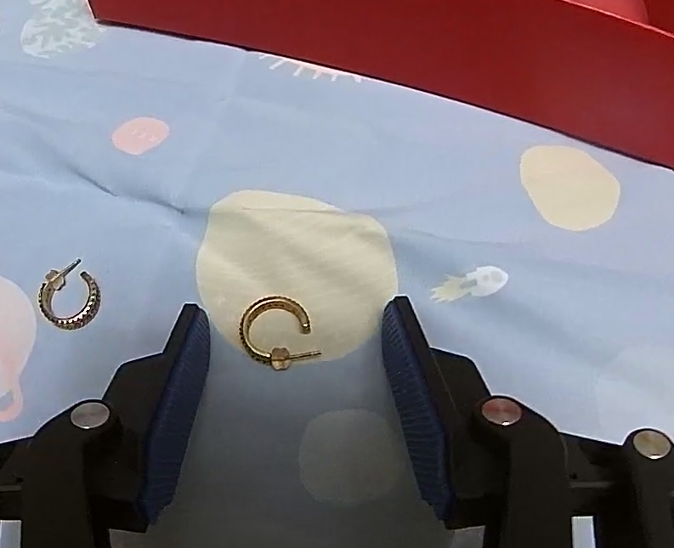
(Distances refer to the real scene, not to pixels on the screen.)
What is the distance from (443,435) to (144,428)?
0.05 m

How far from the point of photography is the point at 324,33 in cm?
15.7

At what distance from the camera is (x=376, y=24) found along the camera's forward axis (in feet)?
0.48

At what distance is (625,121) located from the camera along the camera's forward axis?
14.4cm

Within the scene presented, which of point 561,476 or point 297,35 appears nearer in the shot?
point 561,476

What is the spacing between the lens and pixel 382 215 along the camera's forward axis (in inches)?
5.66

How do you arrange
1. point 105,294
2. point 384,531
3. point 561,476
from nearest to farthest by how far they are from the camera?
point 561,476 → point 384,531 → point 105,294

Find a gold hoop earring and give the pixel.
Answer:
(273, 330)

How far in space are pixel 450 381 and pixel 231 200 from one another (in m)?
0.08

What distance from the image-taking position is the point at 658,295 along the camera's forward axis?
0.13 metres

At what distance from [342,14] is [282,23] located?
23 mm

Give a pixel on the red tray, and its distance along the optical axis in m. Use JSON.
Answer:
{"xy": [377, 27], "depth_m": 0.147}

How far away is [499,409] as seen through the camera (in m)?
0.08

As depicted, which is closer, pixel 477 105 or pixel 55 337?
pixel 55 337

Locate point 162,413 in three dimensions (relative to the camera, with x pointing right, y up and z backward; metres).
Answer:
(-0.029, -0.025, -0.085)

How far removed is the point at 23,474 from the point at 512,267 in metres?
0.12

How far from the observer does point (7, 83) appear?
0.17 metres

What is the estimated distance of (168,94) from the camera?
163 mm

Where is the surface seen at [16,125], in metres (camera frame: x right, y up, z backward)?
(-0.114, 0.049, -0.156)
